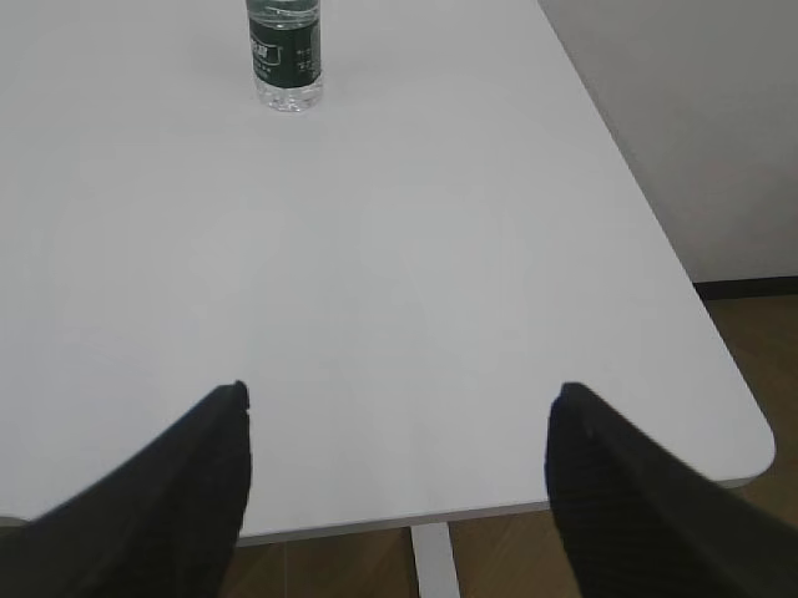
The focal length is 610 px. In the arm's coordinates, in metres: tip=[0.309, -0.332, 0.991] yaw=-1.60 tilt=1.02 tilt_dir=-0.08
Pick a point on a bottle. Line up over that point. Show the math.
Bottle: pixel (283, 25)
Where the gripper would land: (352, 582)
Offset right in the image ≈ -0.065 m
Offset up in the image ≈ 0.394 m
Image right, in the arm's axes = (cos(yaw), sin(yaw)) = (cos(-1.60), sin(-1.60)) = (-0.029, -1.000)
Image up, in the arm's axes = (-sin(yaw), cos(yaw)) = (1.000, -0.029)
Move = offset right * image right + offset up * image up = -0.065 * (-0.029, -1.000) + 0.394 * (1.000, -0.029) = (0.396, 0.054) m
Target = tip + move = (0.309, -0.332) + (0.396, 0.054) = (0.705, -0.278) m
Distance to move = sqrt(0.396^2 + 0.054^2) = 0.400 m
Lined up to begin with (within 0.02 m)? 0.400 >= 0.02, so no
